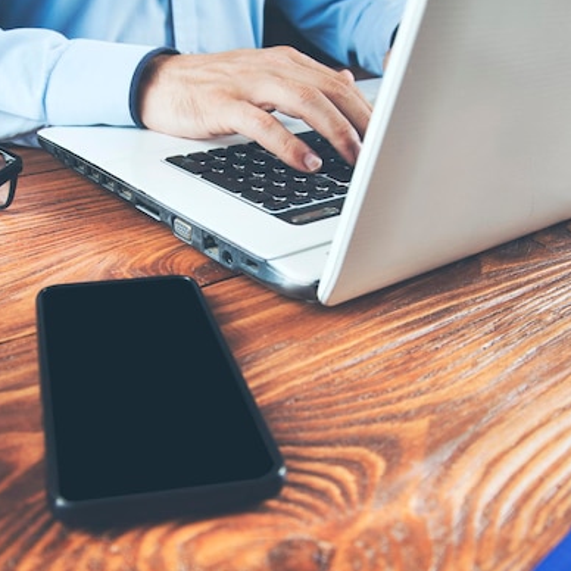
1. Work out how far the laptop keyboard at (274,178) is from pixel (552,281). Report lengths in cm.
17.2 centimeters
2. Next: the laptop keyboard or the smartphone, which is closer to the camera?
the smartphone
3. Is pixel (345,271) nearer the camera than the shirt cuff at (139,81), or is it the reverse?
pixel (345,271)
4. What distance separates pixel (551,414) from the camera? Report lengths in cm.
43.9 centimeters
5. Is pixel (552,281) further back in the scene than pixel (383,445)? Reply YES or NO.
YES
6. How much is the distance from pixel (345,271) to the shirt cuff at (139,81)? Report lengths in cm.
30.9 centimeters
